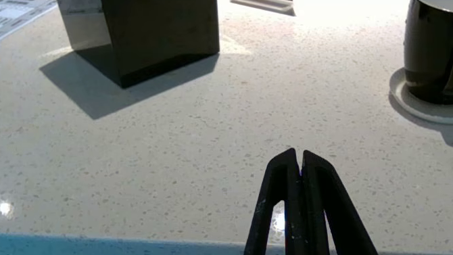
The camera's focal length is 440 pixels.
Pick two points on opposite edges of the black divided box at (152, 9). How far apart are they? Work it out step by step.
Physical span ≈ 18.2 cm
Edges: (62, 14), (216, 7)
Span in pixels = √((216 - 62)² + (14 - 7)²) = 154 px
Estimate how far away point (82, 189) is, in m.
0.36
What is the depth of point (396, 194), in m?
0.36
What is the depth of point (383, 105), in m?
0.46
